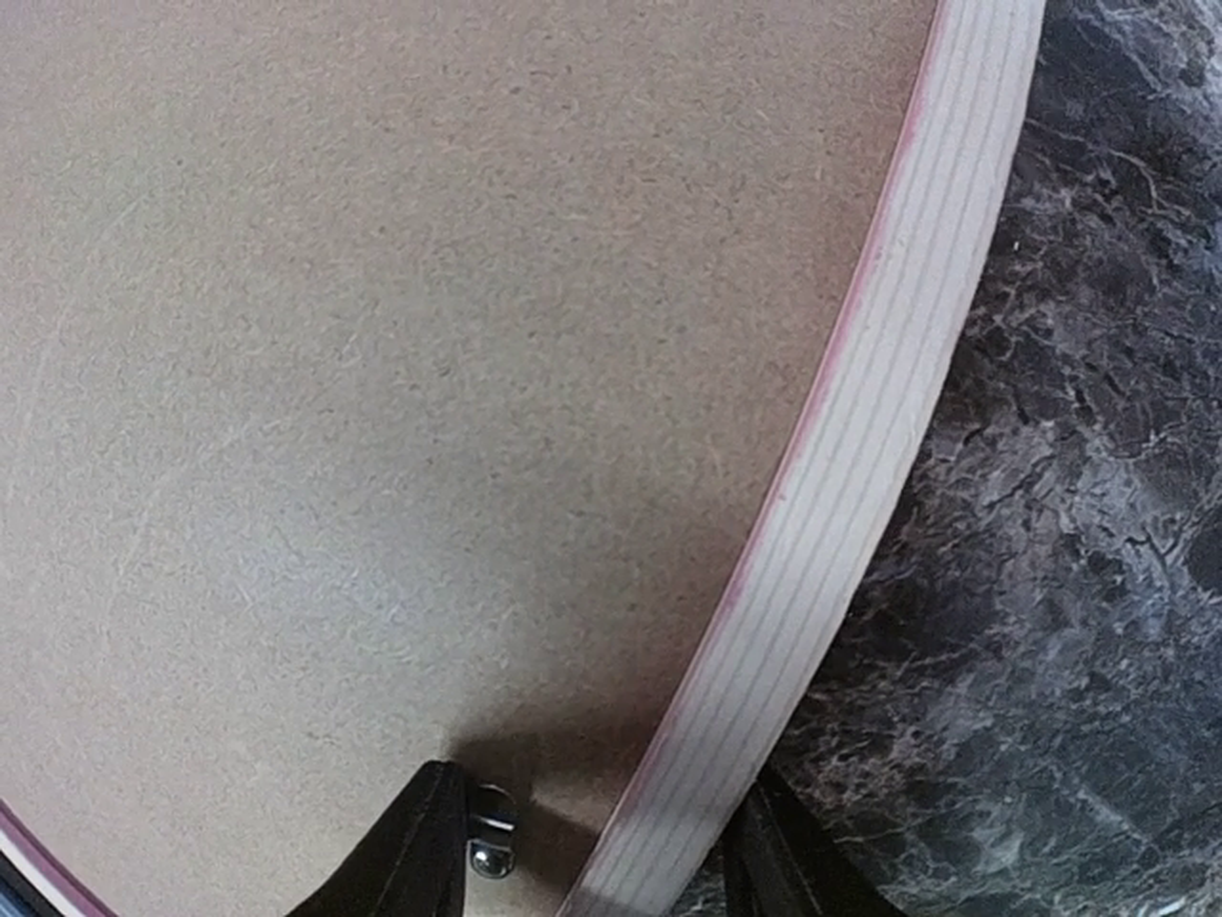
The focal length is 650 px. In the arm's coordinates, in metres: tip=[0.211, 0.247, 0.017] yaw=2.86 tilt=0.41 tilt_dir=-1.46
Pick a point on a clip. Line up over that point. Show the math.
Clip: at (491, 853)
Where the gripper would land: (596, 791)
Error right in the picture ~ -0.017 m
Error up in the picture ~ -0.013 m
Picture right, in the arm's axes = (cos(yaw), sin(yaw)) = (cos(2.86), sin(2.86)) = (-0.961, 0.278)
Picture up, in the arm's axes = (-sin(yaw), cos(yaw)) = (-0.278, -0.961)
Move = error right * picture right + error up * picture up = -0.017 * (-0.961, 0.278) + (-0.013) * (-0.278, -0.961) = (0.020, 0.008) m
Target = tip + move = (0.211, 0.247) + (0.020, 0.008) = (0.231, 0.255) m
Distance to move = sqrt(0.020**2 + 0.008**2) = 0.022 m
Lined up already (within 0.02 m)? 0.022 >= 0.02, so no
